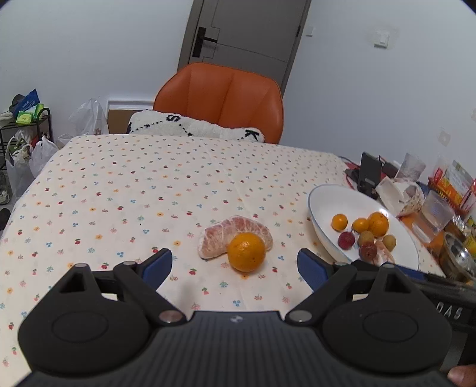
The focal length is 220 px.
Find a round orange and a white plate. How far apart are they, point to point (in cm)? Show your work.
Round orange: pixel (247, 249), depth ≈ 20.1 cm
White plate: pixel (327, 200), depth ≈ 33.1 cm
Difference in the image plane ≈ 14.2 cm
Depth difference = 33.1 − 20.1 = 13.0 cm
Total distance = √(difference in the image plane² + depth difference²) = √(14.2² + 13.0²) = 19.3 cm
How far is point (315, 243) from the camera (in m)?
0.279
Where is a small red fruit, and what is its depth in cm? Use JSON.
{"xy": [346, 241], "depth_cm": 26.5}
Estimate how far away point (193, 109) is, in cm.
76.2
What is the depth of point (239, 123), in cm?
76.8
